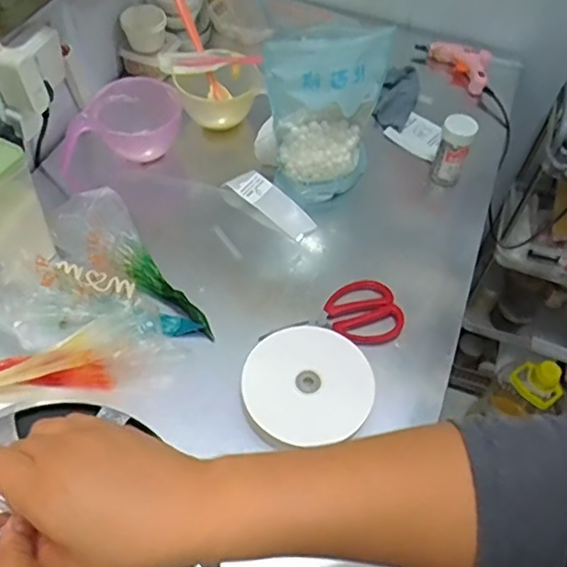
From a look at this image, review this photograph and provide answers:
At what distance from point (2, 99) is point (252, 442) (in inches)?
18.91

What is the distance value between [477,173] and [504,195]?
0.137m

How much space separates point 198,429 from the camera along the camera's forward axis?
0.634 m

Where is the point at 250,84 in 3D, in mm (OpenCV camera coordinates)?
(-53, -313, 944)

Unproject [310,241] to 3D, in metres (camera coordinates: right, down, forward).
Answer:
(0.041, -0.064, 0.915)

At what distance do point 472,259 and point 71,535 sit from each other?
106.4cm

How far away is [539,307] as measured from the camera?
4.423 feet

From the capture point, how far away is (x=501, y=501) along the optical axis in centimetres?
30.3

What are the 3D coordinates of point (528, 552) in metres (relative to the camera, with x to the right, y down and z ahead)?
(0.123, 0.135, 0.300)

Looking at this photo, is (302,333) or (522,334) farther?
(522,334)

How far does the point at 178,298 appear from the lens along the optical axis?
69.4cm

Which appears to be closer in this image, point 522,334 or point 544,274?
point 544,274

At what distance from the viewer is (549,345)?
1.328 m

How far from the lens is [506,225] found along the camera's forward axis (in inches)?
46.21

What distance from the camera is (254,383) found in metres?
0.620

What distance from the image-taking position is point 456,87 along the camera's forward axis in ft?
3.501

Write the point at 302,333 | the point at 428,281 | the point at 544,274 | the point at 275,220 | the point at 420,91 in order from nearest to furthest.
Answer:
the point at 302,333 → the point at 275,220 → the point at 420,91 → the point at 544,274 → the point at 428,281

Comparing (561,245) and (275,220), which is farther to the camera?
(561,245)

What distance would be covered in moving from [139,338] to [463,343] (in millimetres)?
1114

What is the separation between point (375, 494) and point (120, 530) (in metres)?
0.130

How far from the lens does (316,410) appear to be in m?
0.611

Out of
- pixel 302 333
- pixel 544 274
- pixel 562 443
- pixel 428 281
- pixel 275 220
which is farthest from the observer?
pixel 428 281

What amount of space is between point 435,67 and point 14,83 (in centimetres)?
72.7
